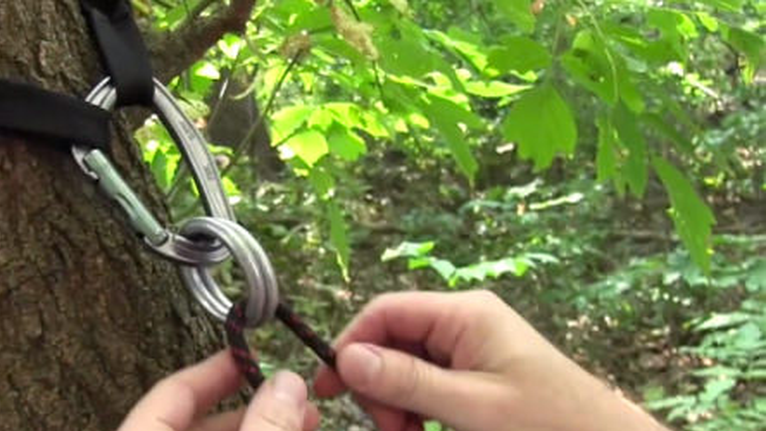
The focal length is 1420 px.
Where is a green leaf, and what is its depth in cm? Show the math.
Pixel: (687, 212)
Edges: (661, 157), (709, 271)
Apparent size = √((709 - 661)² + (271 - 157)²) = 124 px
Actual size ≈ 8.0 cm
Depth = focal length · actual size / apparent size = 1420 · 8.0 / 124 = 91.6 cm
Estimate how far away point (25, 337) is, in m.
0.60
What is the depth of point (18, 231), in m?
0.60
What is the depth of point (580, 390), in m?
0.63
